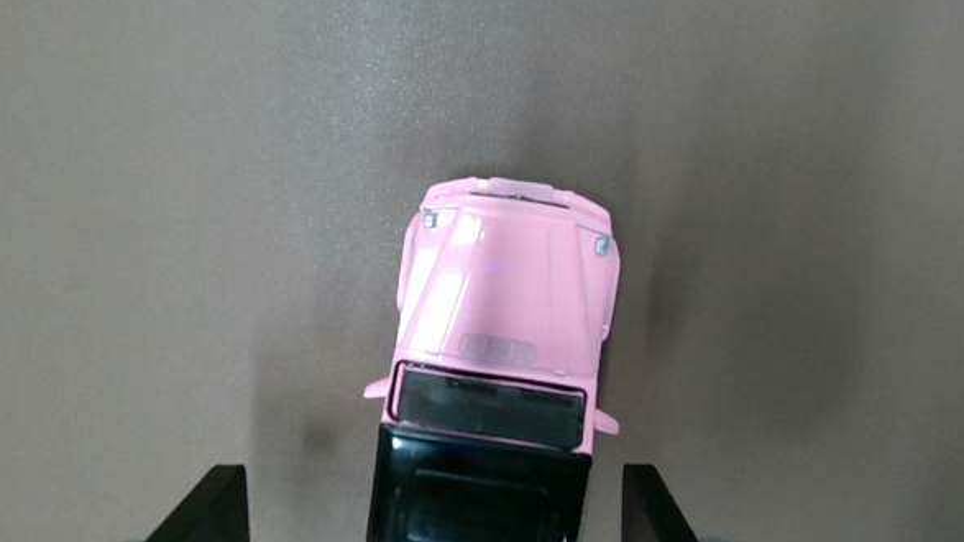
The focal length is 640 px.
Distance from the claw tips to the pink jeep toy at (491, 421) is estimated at 4.2 centimetres.
